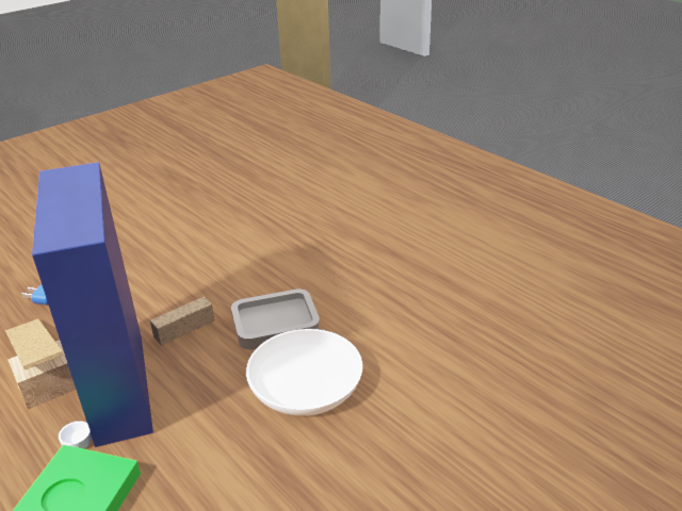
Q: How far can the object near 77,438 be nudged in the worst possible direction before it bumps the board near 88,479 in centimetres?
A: 0.4
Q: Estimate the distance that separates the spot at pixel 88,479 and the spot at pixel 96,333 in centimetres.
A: 14.4
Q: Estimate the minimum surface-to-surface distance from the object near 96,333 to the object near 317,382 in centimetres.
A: 10.9
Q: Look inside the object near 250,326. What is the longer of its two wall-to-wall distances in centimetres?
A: 8.7
